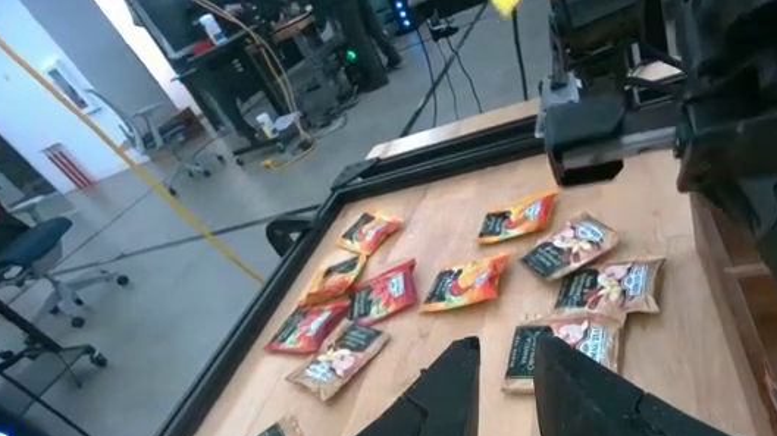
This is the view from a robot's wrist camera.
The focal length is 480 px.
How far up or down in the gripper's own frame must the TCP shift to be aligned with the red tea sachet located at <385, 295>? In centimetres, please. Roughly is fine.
down 12

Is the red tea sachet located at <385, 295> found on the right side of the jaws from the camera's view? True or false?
false

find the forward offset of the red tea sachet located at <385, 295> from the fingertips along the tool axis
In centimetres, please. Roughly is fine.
31

